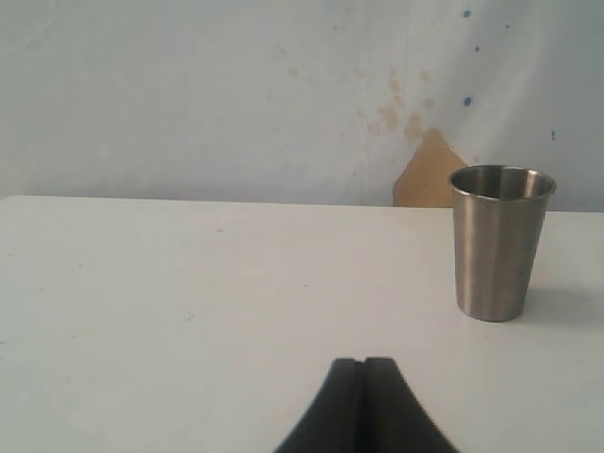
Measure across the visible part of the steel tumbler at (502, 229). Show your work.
Actual span: about 13.8 cm
Edge pixels: (502, 166), (502, 321)
Apparent span = 321 - 166 = 155 px
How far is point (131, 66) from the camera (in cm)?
70.3
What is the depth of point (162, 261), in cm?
58.1
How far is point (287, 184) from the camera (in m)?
0.758
